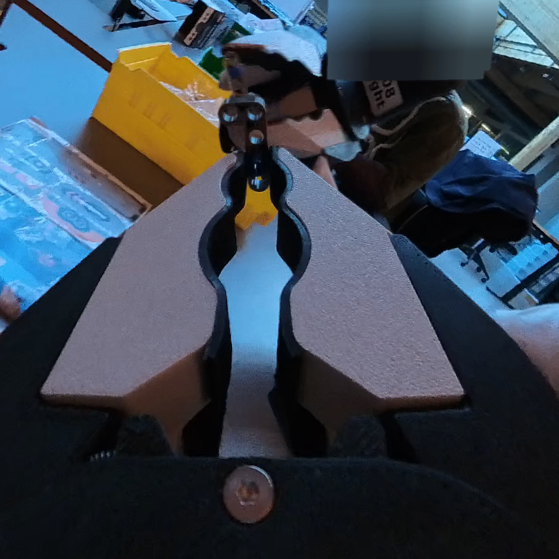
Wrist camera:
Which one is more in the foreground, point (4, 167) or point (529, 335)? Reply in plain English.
Point (4, 167), I think.

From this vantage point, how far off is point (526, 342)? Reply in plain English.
I'd estimate 19.0 inches.

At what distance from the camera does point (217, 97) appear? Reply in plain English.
Roughly 26.8 inches from the viewpoint.

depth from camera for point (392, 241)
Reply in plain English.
3.8 inches from the camera.

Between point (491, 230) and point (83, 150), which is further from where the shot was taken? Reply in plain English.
That's point (491, 230).

